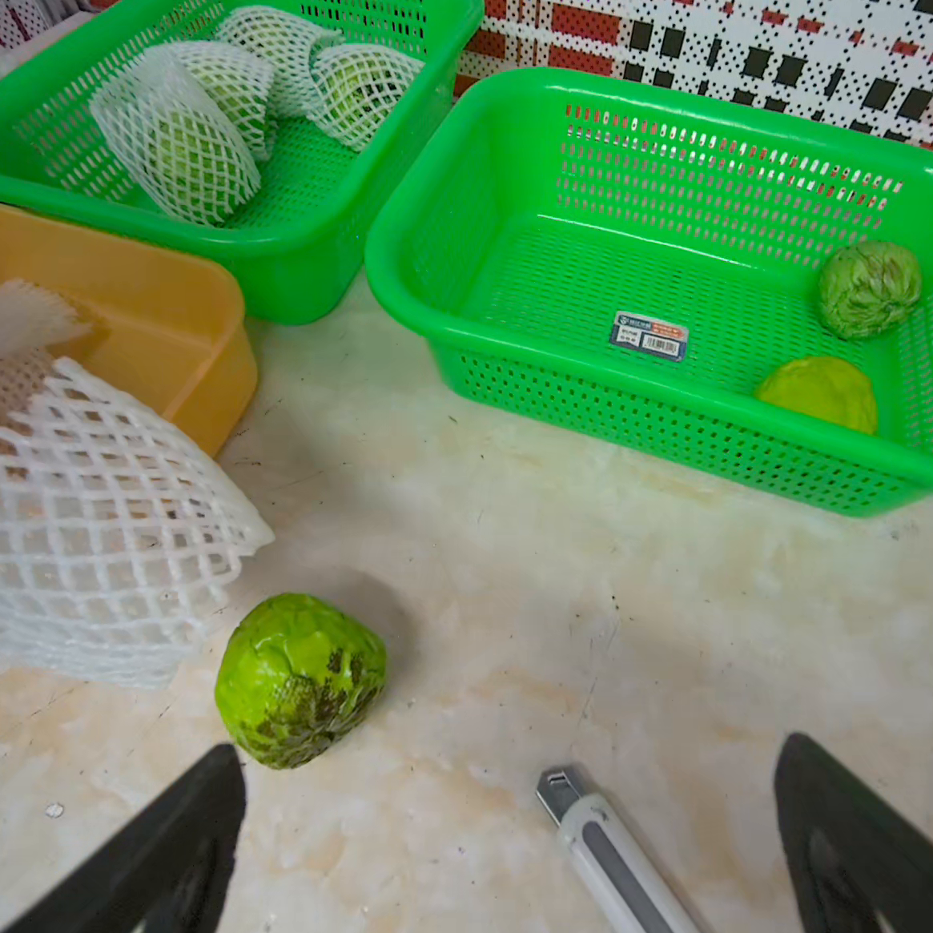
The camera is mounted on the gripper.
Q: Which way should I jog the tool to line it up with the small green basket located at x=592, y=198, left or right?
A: Right.
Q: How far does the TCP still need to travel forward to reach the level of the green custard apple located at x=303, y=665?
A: 10.1 cm.
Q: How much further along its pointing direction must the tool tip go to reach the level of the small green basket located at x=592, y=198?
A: 43.2 cm.
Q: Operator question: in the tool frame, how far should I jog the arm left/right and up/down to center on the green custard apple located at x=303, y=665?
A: Left by 8.1 cm; down by 7.7 cm.
